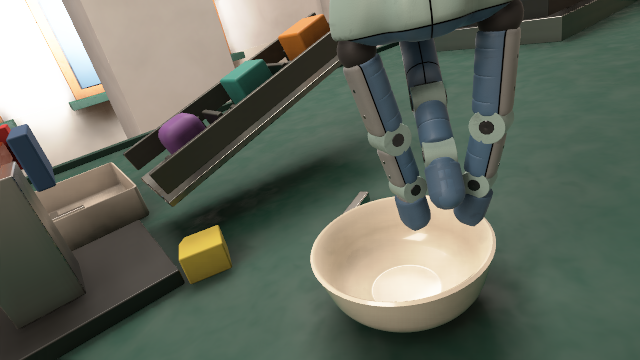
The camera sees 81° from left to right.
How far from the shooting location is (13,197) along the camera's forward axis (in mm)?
324

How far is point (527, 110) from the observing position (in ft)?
1.894

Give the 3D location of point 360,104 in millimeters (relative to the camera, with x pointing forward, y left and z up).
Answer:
(193, -21, 39)

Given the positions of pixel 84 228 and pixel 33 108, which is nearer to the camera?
pixel 84 228

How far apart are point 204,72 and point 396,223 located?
142.7 cm

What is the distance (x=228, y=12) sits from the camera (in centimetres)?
307.1

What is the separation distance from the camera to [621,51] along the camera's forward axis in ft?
2.410

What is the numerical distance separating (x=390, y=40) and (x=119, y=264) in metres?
0.381

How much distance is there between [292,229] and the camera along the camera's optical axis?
0.426 meters

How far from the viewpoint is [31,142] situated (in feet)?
1.040

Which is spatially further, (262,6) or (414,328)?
(262,6)

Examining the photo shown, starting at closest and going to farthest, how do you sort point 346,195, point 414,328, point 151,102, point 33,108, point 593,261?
point 414,328 → point 593,261 → point 346,195 → point 151,102 → point 33,108

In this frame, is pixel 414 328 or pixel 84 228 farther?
pixel 84 228

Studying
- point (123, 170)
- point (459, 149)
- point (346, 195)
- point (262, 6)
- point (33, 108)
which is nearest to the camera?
point (346, 195)

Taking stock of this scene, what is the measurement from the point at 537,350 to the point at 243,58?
329.5 cm

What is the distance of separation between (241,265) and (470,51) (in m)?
0.983

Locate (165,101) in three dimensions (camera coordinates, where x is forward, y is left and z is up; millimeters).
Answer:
(1490, 611, 310)

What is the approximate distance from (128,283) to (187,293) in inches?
2.44

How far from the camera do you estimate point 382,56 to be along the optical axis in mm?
1395

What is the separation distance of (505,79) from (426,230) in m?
0.173

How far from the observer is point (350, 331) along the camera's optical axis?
0.275m

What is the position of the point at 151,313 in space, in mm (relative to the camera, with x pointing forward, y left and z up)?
(350, 157, -124)

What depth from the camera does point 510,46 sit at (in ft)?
0.548
